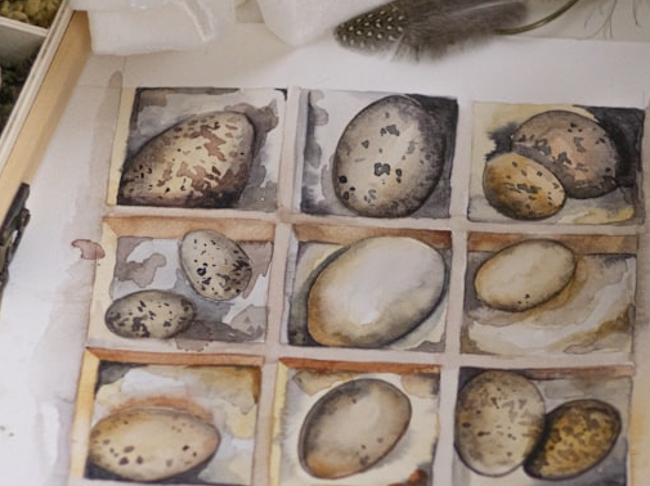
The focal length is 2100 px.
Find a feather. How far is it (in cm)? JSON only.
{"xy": [434, 19], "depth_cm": 87.1}
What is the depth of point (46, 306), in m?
0.820
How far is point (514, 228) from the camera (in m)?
0.832
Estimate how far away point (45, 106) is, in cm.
83.9
